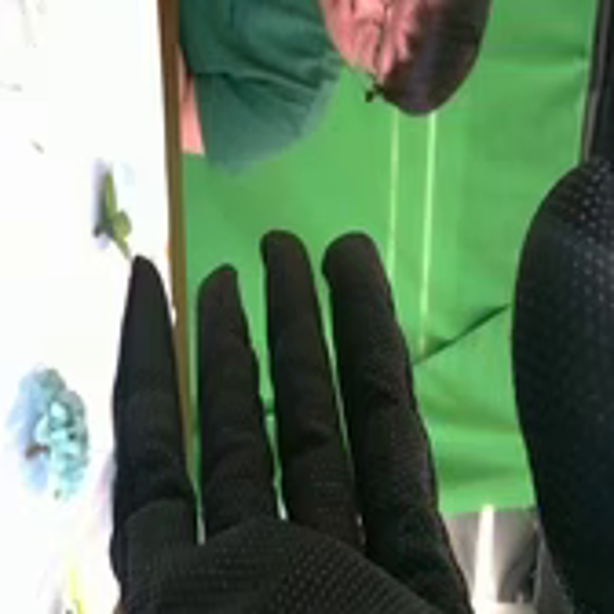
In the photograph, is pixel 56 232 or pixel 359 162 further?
pixel 359 162

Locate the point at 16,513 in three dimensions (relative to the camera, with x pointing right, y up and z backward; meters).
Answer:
(-0.159, -0.064, -0.214)

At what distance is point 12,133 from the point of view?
0.214 metres

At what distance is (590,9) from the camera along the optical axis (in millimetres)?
1334

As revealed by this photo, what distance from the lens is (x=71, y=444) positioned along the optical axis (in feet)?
0.744

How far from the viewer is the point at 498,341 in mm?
1512

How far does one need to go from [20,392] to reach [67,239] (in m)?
0.069

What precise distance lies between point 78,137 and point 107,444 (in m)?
0.131

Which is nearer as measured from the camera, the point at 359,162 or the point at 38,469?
the point at 38,469

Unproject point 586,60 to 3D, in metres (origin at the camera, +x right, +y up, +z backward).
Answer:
(0.879, 0.436, -1.356)

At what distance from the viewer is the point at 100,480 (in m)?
0.303

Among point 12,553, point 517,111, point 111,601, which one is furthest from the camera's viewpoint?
point 517,111

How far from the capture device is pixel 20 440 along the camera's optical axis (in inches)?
8.55

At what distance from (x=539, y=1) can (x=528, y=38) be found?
0.208 feet

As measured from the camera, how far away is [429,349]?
4.989 ft

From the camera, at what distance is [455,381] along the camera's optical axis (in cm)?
153.6

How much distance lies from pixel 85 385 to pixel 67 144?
0.093 m

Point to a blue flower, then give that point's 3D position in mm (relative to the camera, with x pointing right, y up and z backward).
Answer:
(52, 433), at (-142, -40, -221)
